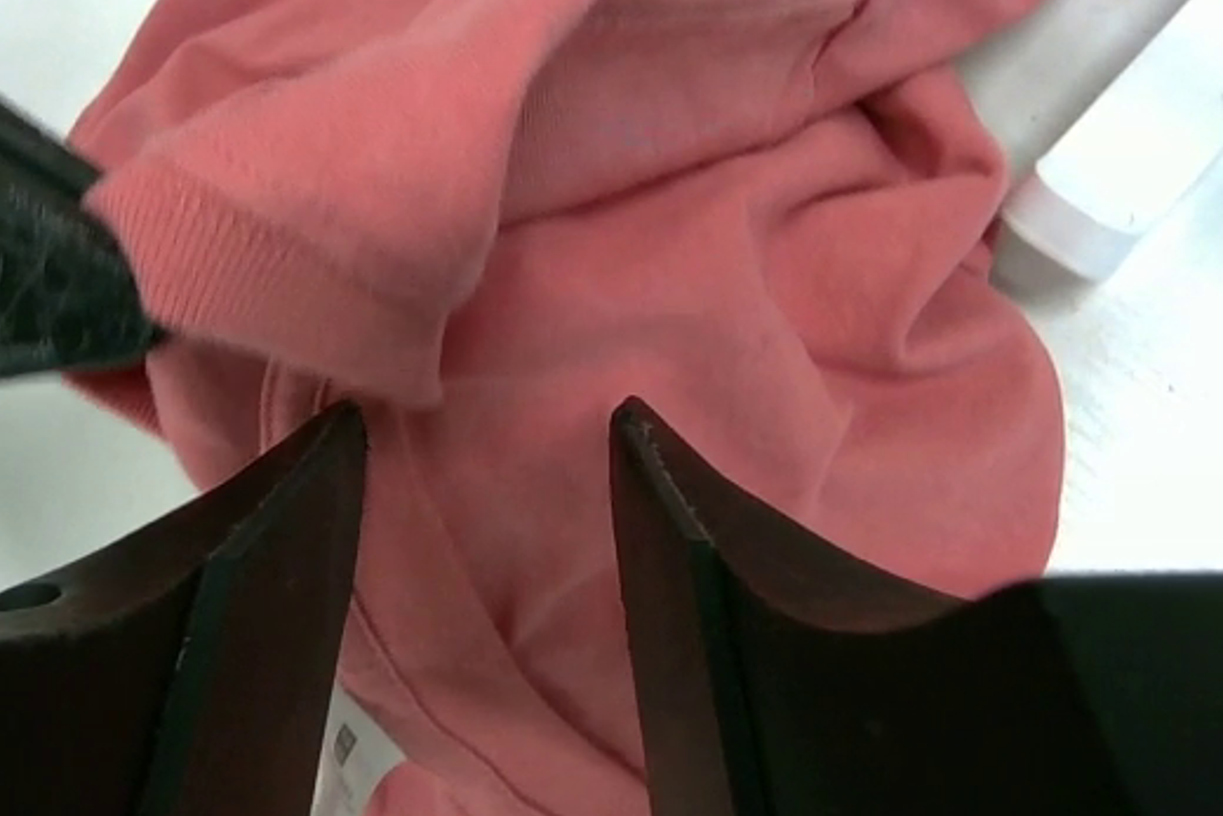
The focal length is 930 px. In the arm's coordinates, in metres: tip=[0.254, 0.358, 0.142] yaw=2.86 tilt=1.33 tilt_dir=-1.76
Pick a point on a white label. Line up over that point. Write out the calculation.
White label: pixel (358, 756)
Where the gripper would land: (484, 423)
Offset right in the picture ~ -0.081 m
Offset up in the picture ~ -0.051 m
Picture right, in the arm's axes = (cos(yaw), sin(yaw)) = (cos(2.86), sin(2.86)) = (-0.961, 0.278)
Picture up, in the arm's axes = (-sin(yaw), cos(yaw)) = (-0.278, -0.961)
Move = offset right * picture right + offset up * picture up = -0.081 * (-0.961, 0.278) + (-0.051) * (-0.278, -0.961) = (0.092, 0.026) m
Goal = tip + move = (0.254, 0.358) + (0.092, 0.026) = (0.346, 0.384) m
Length of the move = sqrt(0.092**2 + 0.026**2) = 0.096 m
Already lined up (within 0.02 m)? 0.096 >= 0.02, so no
